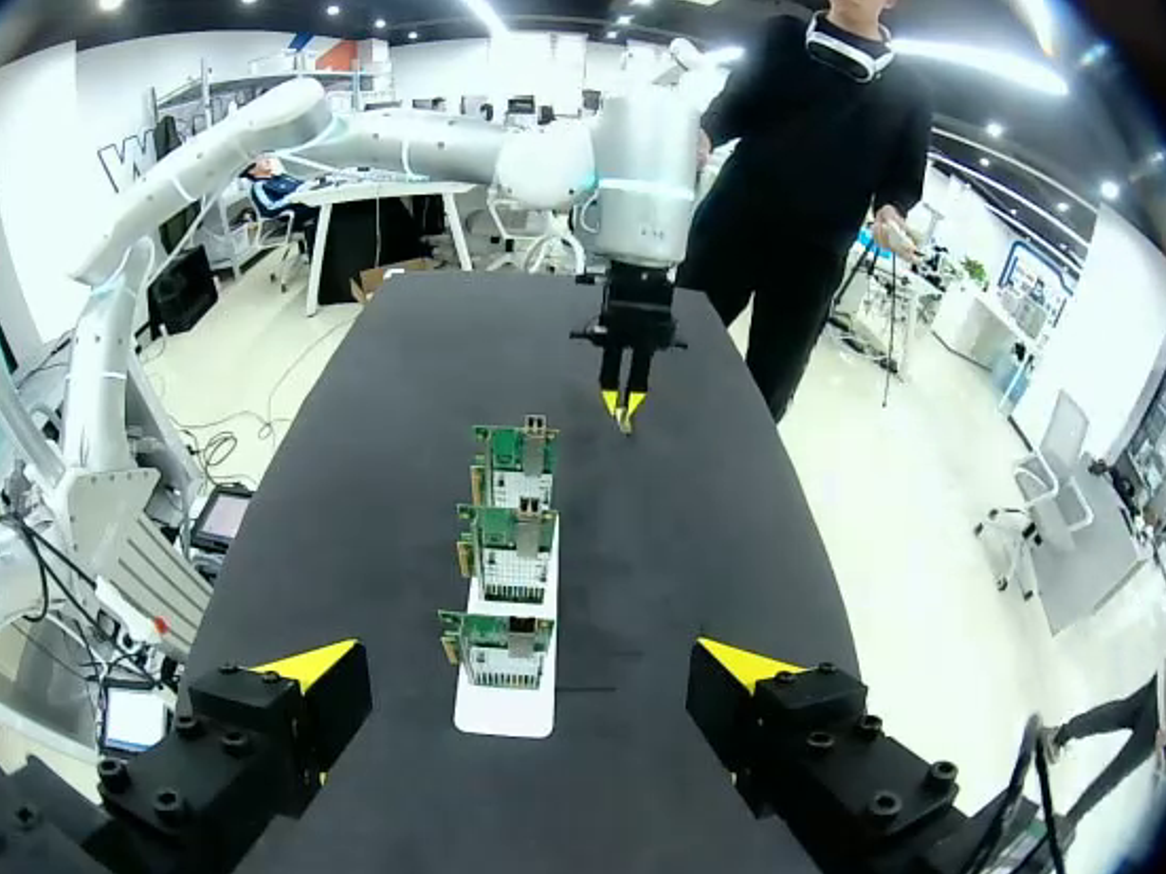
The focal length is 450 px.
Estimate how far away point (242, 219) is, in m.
2.61
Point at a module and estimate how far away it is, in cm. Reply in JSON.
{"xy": [500, 648], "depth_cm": 27.5}
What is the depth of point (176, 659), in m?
0.56
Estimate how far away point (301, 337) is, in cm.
205.0
